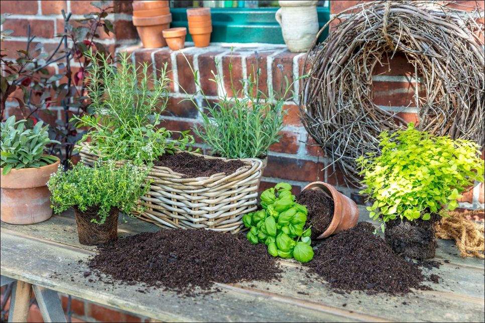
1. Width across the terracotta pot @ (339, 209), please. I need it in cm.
Roughly 14 centimetres.
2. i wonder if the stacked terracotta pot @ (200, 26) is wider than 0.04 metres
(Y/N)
Y
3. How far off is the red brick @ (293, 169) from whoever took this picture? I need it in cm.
That's 250 centimetres.
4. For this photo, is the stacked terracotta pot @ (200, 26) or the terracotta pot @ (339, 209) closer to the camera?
the terracotta pot
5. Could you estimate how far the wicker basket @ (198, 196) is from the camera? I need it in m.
About 2.06 metres.
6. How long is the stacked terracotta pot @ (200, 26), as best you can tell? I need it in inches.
Probably 5 inches.
